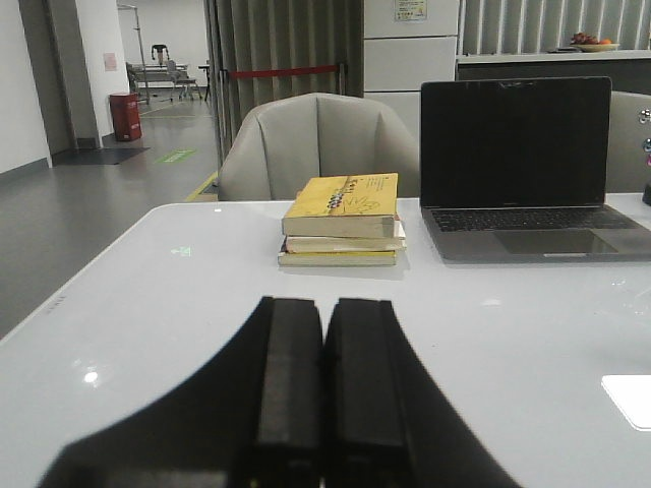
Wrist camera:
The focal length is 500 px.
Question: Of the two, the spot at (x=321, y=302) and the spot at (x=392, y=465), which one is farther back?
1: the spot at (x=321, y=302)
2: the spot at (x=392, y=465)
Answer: 1: the spot at (x=321, y=302)

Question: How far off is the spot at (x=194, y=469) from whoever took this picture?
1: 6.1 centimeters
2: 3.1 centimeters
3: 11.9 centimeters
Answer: 1: 6.1 centimeters

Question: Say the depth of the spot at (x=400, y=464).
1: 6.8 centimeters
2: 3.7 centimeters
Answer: 1: 6.8 centimeters

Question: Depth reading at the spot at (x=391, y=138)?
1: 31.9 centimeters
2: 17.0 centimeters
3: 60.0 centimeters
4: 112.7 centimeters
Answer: 4: 112.7 centimeters

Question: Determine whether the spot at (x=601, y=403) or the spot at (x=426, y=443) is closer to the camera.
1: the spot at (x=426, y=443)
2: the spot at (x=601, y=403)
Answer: 1: the spot at (x=426, y=443)

